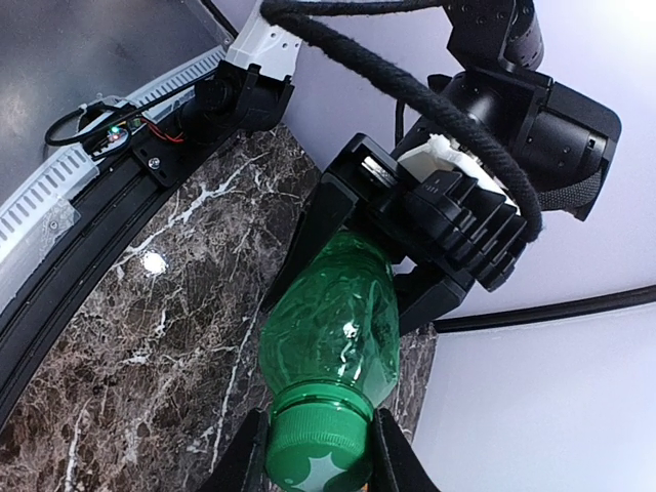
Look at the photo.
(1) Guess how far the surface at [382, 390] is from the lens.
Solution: Approximately 12.6 cm.
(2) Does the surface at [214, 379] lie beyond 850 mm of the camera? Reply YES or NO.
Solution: NO
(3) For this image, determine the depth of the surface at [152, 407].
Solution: Its depth is about 32.2 cm.
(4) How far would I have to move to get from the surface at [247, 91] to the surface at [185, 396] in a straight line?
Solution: They're about 33.4 cm apart.
